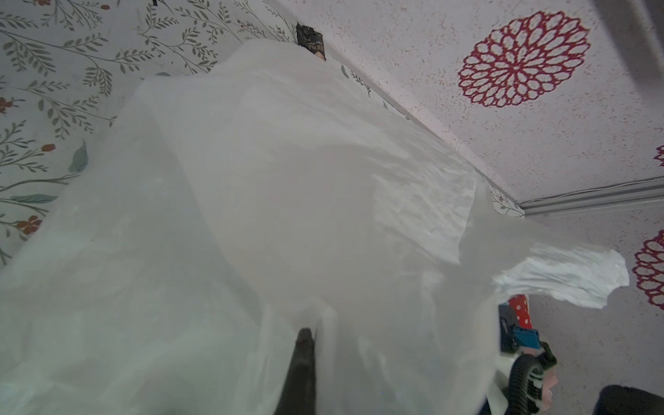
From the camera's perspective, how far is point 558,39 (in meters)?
0.39

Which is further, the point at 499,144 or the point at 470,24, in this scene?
the point at 499,144

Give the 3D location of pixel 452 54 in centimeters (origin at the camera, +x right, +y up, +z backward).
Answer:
(21.5, 25.8, -43.8)

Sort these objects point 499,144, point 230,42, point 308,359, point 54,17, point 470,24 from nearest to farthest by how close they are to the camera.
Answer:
point 308,359, point 54,17, point 230,42, point 470,24, point 499,144

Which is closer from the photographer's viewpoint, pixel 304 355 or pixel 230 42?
pixel 304 355

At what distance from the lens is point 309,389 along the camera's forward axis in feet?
0.22

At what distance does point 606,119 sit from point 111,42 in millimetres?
803

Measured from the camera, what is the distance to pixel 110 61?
10.03 inches

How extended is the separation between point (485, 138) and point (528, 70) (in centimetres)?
16.8

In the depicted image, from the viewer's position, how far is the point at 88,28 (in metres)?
0.25

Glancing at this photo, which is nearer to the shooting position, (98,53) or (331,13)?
(98,53)

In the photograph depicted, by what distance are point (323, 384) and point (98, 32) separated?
0.40m

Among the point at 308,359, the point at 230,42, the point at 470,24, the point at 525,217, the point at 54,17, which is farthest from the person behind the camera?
the point at 525,217

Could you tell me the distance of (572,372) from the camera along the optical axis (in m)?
0.60

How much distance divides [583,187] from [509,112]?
34.4cm

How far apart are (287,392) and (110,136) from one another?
290 millimetres

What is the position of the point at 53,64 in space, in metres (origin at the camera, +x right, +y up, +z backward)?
(-0.284, 0.137, -0.229)

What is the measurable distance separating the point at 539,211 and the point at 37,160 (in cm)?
105.9

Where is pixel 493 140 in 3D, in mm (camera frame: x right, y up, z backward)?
(379, 150, -585)

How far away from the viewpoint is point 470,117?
54.3 centimetres

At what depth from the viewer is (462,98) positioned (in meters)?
0.51

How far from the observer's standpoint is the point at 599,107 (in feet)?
1.53

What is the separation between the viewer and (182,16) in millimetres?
307
